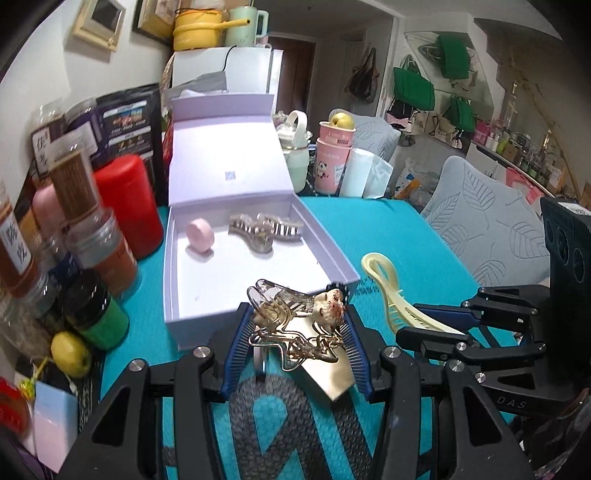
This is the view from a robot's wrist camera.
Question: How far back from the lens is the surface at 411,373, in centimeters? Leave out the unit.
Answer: 6.3

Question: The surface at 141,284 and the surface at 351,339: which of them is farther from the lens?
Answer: surface at 141,284

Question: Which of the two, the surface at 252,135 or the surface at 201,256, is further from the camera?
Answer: surface at 252,135

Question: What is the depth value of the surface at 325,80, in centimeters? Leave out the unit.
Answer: 263.4

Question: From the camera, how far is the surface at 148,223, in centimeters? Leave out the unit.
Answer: 30.2

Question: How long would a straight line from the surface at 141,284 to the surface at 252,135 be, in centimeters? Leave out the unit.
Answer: 35.4

